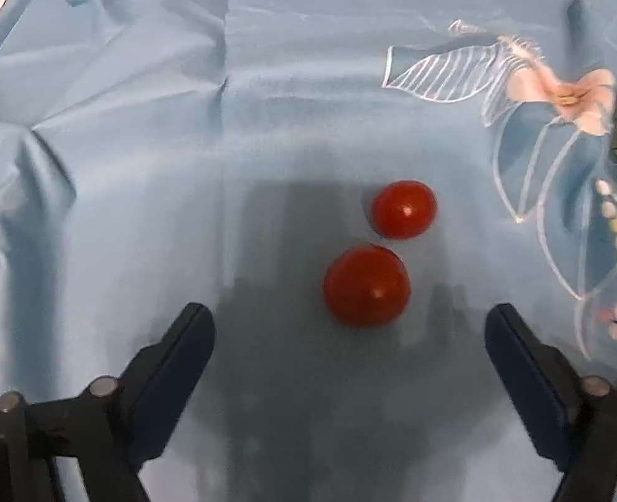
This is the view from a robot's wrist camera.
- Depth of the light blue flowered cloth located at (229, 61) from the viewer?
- 0.181 m from the camera.
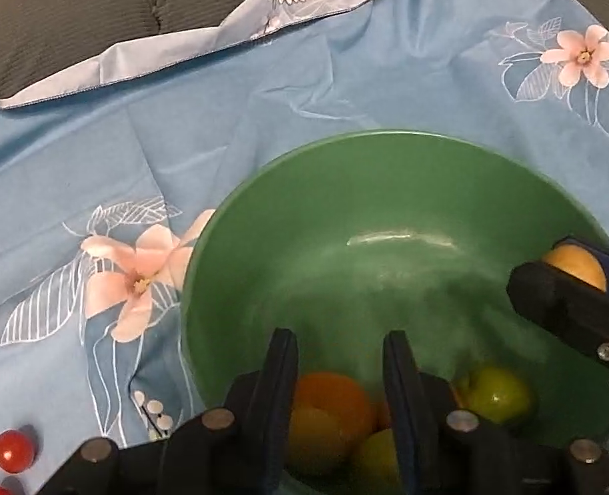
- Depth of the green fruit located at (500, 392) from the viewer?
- 0.170 m from the camera.
